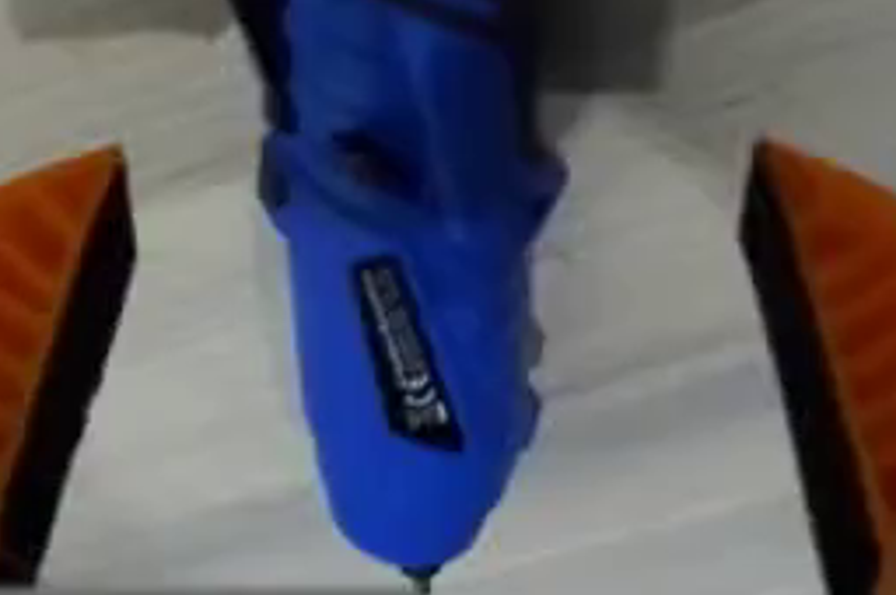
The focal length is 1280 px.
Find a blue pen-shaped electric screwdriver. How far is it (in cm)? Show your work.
Location: (390, 113)
Opposite edges: (264, 85), (536, 70)
Size in the image = √((536 - 264)² + (85 - 70)²) = 272 px
Actual size ≈ 4.6 cm
Distance from the camera = focal length · actual size / size in the image = 1280 · 4.6 / 272 = 21.6 cm
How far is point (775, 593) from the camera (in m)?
0.35
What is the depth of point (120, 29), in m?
0.25
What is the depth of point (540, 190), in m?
0.23
